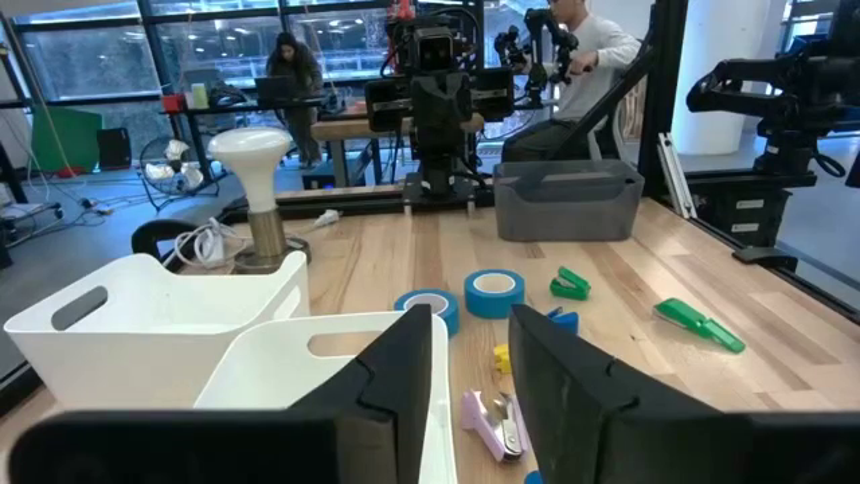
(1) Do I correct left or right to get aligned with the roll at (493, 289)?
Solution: right
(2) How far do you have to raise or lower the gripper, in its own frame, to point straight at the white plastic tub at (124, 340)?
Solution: 0.106 meters down
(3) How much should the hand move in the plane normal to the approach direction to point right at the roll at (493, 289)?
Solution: 0.051 meters right / 0.139 meters down
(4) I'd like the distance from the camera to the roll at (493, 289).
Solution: 0.447 meters
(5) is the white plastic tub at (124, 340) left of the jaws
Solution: yes
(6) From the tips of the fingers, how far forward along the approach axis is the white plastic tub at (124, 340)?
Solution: 0.158 meters
